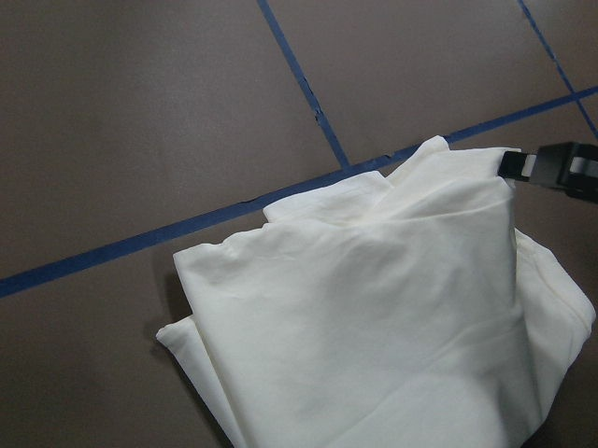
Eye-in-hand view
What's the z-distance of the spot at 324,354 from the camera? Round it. 29 centimeters
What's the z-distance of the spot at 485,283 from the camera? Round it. 33 centimeters
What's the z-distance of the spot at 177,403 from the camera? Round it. 26 centimeters
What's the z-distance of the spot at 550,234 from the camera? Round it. 46 centimeters
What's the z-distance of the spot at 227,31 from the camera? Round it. 37 centimeters
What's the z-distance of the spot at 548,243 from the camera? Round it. 45 centimeters
